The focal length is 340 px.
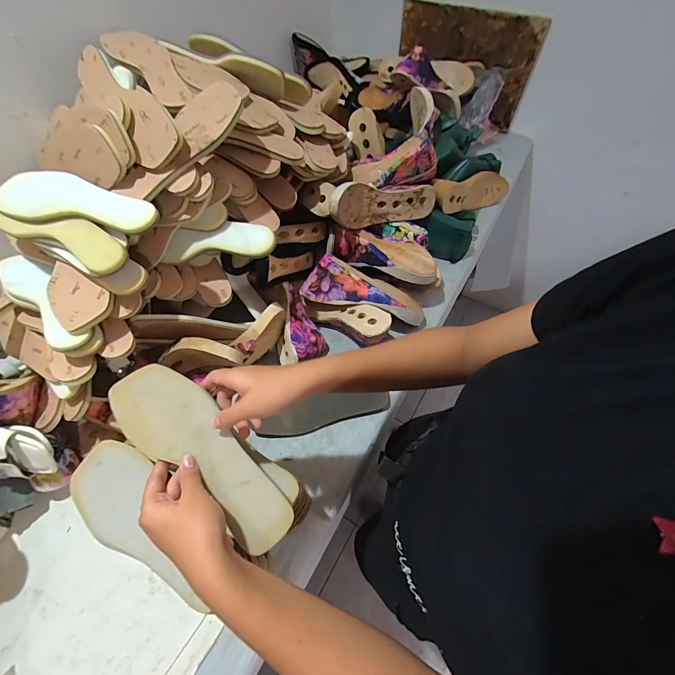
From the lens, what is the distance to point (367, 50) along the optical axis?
4.379 feet

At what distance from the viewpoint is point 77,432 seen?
1.913 feet

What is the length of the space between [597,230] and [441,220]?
0.937 meters

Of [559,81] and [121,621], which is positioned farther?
[559,81]

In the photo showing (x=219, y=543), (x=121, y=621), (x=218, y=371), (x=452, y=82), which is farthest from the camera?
(x=452, y=82)

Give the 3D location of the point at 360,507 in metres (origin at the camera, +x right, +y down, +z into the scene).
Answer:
(0.082, 0.613, 1.208)

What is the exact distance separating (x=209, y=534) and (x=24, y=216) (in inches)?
19.24

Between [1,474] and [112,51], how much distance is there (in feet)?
2.208

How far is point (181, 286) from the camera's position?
1.833ft

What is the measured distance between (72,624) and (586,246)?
1696mm

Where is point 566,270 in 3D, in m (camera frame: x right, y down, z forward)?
(0.885, -0.257, 1.294)

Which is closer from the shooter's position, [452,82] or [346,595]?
[452,82]

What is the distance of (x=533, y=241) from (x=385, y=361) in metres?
1.157

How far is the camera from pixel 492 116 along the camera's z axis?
0.978 metres

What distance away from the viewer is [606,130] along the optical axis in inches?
44.42

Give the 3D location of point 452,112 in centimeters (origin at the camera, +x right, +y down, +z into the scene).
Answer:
(30.7, -59.9, 89.3)

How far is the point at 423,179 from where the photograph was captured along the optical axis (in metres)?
0.753

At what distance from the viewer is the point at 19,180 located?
0.476 m

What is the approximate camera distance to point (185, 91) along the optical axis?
512mm

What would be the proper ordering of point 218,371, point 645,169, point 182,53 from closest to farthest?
point 218,371 < point 182,53 < point 645,169

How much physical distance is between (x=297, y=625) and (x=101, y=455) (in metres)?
0.316

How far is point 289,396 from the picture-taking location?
34.0 cm

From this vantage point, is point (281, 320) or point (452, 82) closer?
point (281, 320)
